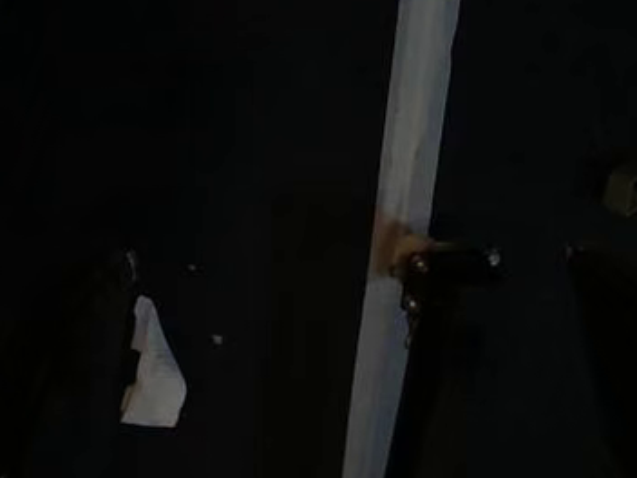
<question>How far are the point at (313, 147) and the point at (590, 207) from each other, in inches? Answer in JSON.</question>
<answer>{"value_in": 9.8}</answer>
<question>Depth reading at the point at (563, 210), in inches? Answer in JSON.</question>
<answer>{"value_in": 24.5}</answer>
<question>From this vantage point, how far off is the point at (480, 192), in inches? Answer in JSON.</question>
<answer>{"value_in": 23.6}</answer>
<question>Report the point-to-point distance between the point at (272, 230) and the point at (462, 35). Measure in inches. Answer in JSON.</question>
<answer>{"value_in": 8.2}</answer>
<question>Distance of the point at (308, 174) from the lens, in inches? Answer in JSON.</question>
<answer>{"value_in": 22.2}</answer>
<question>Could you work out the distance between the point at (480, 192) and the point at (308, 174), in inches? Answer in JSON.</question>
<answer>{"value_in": 5.6}</answer>
